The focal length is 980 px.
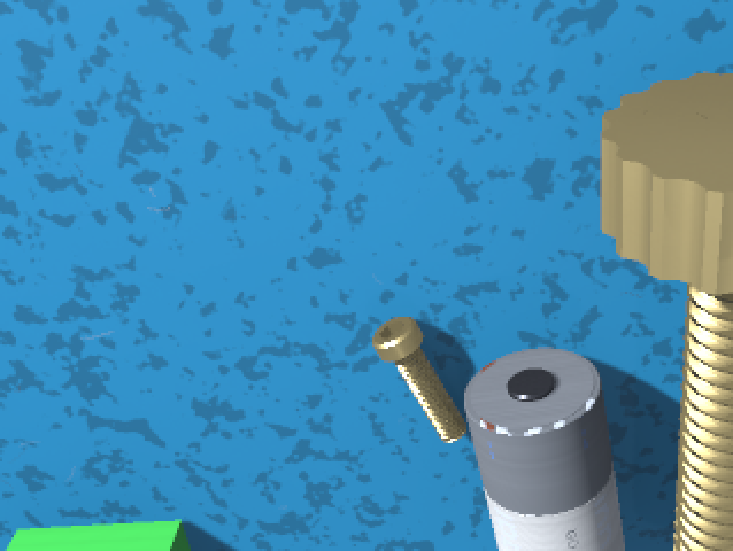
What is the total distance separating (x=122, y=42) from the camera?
0.170m

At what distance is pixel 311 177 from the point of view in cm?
17.9

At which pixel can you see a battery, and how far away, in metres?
(550, 480), 0.175 metres

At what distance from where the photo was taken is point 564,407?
0.173 meters

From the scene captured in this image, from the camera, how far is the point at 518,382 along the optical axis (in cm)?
18.1

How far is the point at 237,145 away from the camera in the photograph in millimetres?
177

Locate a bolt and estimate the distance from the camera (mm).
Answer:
(419,373), 189 mm

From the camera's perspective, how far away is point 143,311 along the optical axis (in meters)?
0.198

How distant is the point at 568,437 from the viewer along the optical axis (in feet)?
0.562

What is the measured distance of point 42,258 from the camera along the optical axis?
0.636ft
